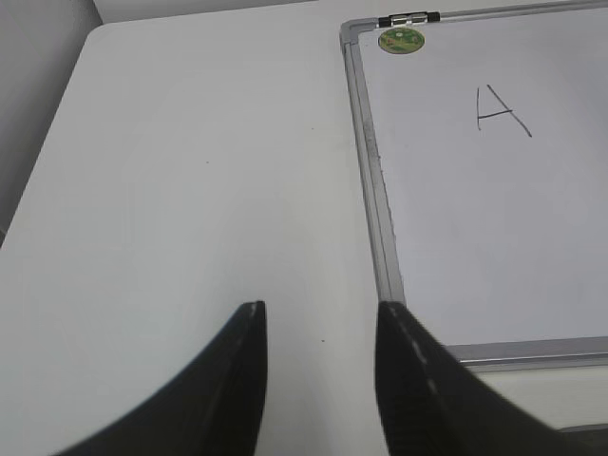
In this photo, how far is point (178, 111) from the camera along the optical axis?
536 millimetres

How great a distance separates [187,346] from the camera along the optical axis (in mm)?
364

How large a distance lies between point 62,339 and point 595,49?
2.040 feet

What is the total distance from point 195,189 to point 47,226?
141 millimetres

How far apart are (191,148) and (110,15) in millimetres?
350

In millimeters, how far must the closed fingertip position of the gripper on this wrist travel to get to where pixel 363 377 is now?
238

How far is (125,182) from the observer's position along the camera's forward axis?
18.68 inches

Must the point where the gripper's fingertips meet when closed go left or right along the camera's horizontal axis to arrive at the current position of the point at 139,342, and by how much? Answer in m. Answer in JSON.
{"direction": "left", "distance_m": 0.132}

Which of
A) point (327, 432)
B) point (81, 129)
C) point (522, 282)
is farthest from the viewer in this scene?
point (81, 129)

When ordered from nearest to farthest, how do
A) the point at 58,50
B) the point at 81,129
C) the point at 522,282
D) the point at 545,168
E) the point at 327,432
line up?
1. the point at 327,432
2. the point at 522,282
3. the point at 545,168
4. the point at 81,129
5. the point at 58,50

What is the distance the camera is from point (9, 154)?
52.4 cm

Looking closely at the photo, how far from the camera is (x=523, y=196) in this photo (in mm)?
423

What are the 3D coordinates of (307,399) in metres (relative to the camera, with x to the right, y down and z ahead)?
(0.002, 0.132, 0.332)

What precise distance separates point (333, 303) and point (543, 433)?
0.31 m

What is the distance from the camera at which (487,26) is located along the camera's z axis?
1.920ft

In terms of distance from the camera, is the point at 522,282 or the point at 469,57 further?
the point at 469,57

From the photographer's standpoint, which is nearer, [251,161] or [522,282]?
[522,282]

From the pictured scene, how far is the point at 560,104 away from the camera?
19.29 inches

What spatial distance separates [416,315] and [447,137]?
201mm

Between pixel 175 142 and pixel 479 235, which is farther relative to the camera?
pixel 175 142

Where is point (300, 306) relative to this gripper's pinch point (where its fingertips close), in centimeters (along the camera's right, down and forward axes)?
(-0.5, 4.0, 25.7)

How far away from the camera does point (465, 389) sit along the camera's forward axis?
0.08m

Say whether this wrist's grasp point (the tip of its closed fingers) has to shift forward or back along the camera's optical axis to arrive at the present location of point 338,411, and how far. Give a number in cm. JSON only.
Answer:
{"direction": "forward", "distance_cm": 20.6}

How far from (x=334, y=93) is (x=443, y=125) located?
12.8cm

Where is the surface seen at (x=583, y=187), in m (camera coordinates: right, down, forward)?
(0.251, -0.022, 0.423)

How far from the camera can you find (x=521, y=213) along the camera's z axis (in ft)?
1.35

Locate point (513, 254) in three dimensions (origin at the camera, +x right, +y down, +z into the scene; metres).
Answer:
(0.173, 0.034, 0.388)
